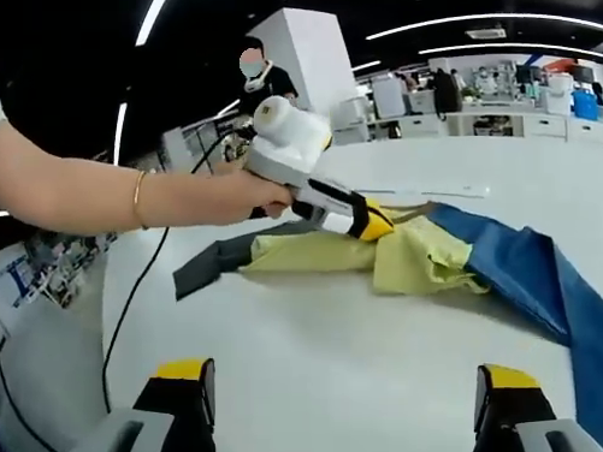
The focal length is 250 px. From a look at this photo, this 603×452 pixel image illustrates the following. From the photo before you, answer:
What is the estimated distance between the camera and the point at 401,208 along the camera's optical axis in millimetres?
379

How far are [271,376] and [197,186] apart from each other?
0.180m

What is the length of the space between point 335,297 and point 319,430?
137mm

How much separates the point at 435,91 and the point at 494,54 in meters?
4.410

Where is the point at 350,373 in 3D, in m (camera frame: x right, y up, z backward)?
(0.033, -0.108, -0.162)

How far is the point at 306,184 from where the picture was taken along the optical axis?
247mm

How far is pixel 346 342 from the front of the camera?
19.1cm

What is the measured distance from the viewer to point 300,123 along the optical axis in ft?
0.686

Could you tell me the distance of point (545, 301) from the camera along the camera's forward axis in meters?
0.130

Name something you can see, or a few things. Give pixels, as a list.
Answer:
- thin bracelet (136, 192)

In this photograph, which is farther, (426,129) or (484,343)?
(426,129)

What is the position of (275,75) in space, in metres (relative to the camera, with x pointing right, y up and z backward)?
(-0.201, 0.958, -1.414)

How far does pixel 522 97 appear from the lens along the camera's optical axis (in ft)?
10.153

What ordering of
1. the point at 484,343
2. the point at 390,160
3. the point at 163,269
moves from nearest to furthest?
the point at 484,343
the point at 163,269
the point at 390,160

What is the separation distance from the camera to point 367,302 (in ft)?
0.734

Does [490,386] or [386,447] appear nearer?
[490,386]

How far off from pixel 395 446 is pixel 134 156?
621.8cm

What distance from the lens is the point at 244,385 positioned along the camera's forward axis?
180mm
